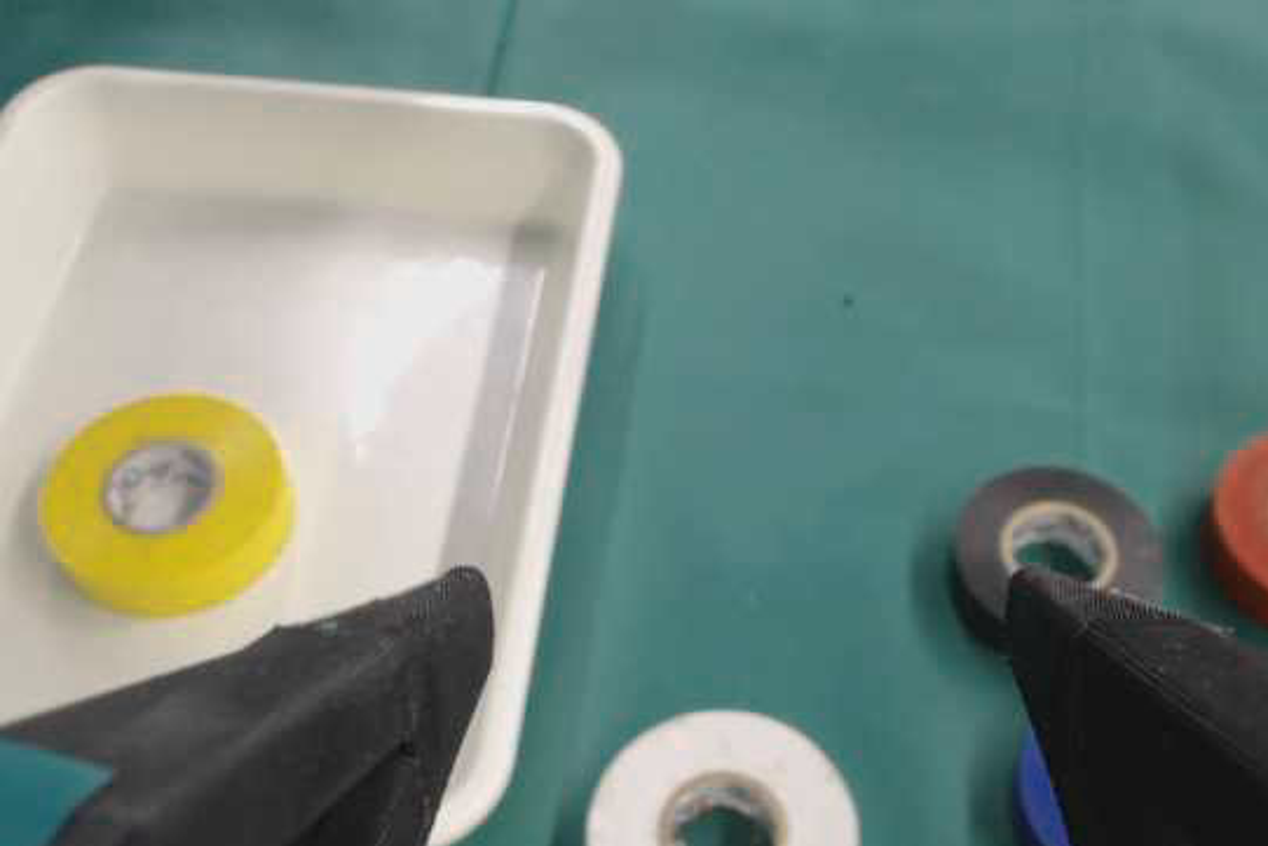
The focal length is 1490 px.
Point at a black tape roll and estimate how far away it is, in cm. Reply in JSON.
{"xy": [1065, 509], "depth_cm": 48.2}
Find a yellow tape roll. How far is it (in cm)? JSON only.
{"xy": [165, 505], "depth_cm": 47.3}
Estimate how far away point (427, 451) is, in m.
0.51
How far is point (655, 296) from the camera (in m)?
0.55
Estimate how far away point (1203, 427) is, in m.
0.53
